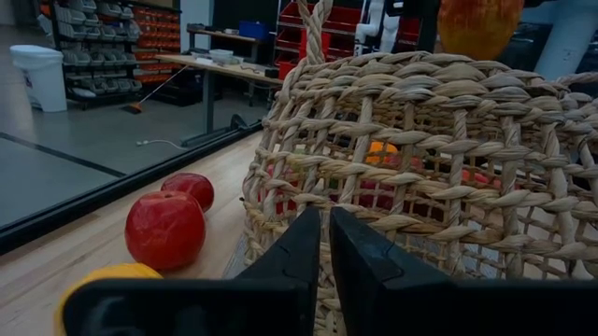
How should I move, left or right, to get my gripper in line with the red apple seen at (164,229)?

left

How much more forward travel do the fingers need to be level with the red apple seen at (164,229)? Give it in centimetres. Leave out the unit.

15.1

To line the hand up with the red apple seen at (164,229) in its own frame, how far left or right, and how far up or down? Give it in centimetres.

left: 14.0, down: 9.4

